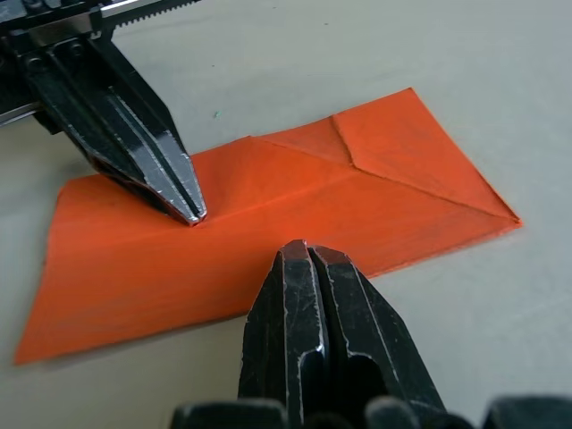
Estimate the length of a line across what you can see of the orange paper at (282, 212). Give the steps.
Actual span ~ 14.7 cm
Opposite edges: (43, 278), (469, 162)
Apparent span = sqrt((469 - 43)**2 + (278 - 162)**2) = 442 px
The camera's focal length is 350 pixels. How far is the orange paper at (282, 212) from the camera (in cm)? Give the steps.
Depth = focal length * actual span / apparent span = 350 * 14.7 / 442 = 11.6 cm
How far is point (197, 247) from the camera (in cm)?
11.4
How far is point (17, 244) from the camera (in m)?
0.124
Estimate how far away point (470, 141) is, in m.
0.125
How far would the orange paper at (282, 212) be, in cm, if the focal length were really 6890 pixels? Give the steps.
Depth = focal length * actual span / apparent span = 6890 * 14.7 / 442 = 229.1 cm
